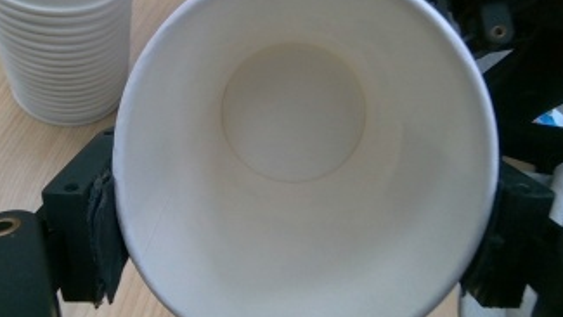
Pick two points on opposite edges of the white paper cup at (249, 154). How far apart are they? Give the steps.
True size: about 7.5 cm
Edge pixels: (115, 154), (496, 154)
Size in pixels = 496 - 115 = 381 px
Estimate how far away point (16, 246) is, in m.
0.062
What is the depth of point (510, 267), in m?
0.074
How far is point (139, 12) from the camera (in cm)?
30.1
